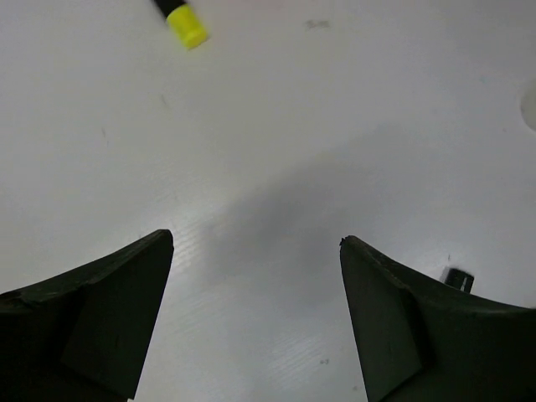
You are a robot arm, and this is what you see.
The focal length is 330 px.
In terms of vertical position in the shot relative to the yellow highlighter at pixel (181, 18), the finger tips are further down.
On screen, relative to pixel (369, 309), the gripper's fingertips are higher.
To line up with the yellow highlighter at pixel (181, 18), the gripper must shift left.
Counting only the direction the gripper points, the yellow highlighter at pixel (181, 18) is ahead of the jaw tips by 9.7 inches.
